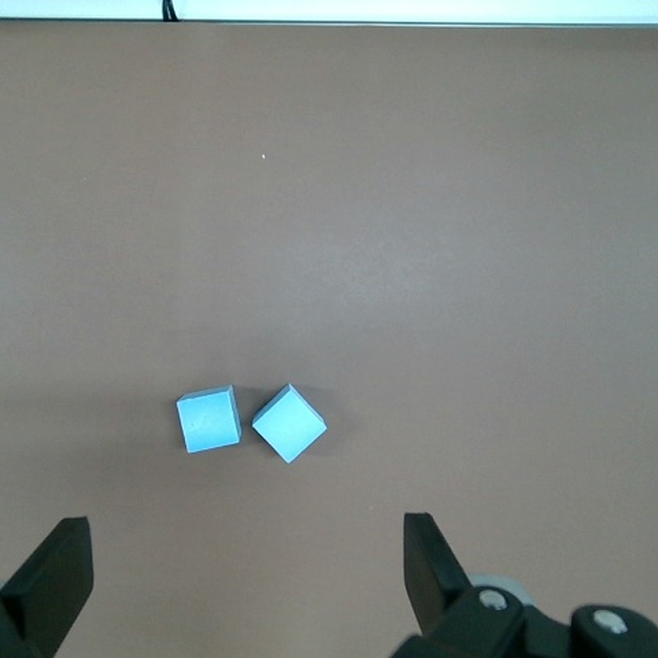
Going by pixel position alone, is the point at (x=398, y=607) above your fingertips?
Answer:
No.
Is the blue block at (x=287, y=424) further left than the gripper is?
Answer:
No.
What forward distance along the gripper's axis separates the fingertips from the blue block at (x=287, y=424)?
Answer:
The axial distance from the jaws to the blue block at (x=287, y=424) is 43.1cm.
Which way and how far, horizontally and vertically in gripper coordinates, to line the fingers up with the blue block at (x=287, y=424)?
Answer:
To line the gripper up with the blue block at (x=287, y=424) in its own frame, it should move 2.0cm to the right and 9.6cm down.
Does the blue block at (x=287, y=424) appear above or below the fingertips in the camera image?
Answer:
The blue block at (x=287, y=424) appears above the fingertips in the camera image.
